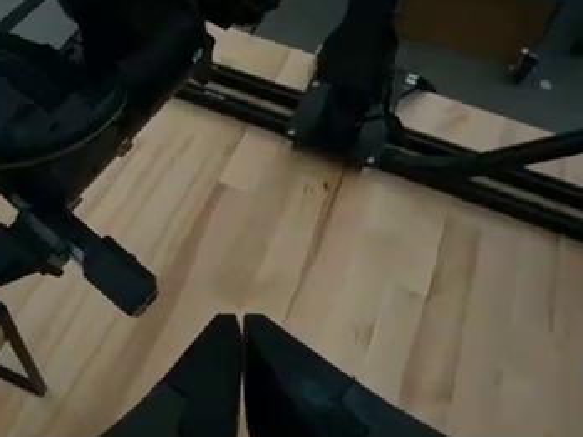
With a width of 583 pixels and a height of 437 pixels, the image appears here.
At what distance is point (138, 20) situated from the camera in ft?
0.78

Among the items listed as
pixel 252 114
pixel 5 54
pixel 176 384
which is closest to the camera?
pixel 176 384

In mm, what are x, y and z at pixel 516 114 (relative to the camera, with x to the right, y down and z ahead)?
(825, -384, 2216)

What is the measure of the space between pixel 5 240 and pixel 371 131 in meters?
0.57

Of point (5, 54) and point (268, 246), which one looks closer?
point (5, 54)

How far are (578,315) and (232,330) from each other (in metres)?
0.67

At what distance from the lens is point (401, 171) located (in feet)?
2.47

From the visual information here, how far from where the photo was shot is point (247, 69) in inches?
32.71

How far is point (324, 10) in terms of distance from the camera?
8.157ft

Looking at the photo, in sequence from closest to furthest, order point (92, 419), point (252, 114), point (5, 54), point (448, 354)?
point (5, 54), point (92, 419), point (448, 354), point (252, 114)

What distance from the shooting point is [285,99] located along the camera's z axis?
0.79 m

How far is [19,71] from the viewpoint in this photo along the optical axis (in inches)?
8.66

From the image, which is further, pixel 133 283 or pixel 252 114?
pixel 252 114

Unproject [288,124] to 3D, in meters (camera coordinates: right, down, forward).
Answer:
(-0.007, -0.125, 0.744)

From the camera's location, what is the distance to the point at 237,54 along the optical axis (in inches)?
33.42

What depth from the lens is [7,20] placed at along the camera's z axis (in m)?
2.10

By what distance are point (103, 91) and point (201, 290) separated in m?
0.38

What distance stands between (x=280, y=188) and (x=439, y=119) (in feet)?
0.92

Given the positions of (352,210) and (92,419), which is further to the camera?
(352,210)

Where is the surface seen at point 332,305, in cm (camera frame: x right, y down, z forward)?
(4.3, 9.7, 61.1)

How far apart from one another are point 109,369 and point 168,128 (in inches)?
13.72

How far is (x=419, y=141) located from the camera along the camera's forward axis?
30.85 inches

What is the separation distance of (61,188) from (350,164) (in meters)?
0.54
